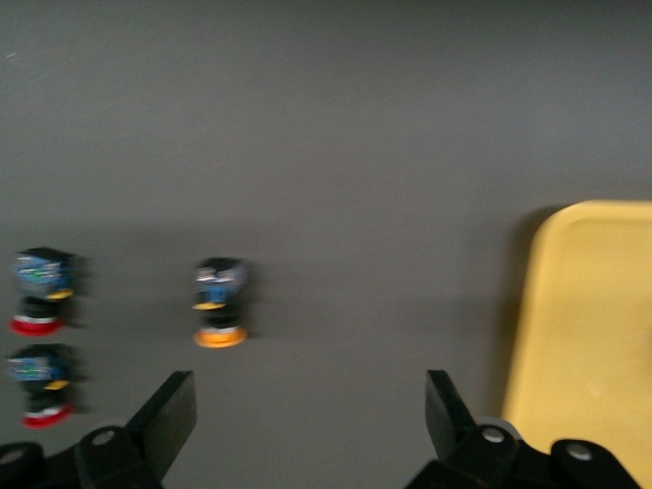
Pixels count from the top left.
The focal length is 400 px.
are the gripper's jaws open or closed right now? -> they're open, with a wide gap between them.
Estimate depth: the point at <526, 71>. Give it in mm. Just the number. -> 329
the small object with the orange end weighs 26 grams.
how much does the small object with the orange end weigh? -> it weighs 26 grams.
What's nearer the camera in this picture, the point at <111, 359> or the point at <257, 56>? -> point at <257, 56>
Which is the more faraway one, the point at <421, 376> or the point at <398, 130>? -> point at <421, 376>
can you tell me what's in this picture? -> a gripper's two black jaws reach over a grey surface with three small, blurry dark objects with red or orange ends on the left and part of a yellow tray on the right.
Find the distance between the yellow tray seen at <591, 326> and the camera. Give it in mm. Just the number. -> 382
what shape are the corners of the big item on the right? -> the corner you can see is rounded.
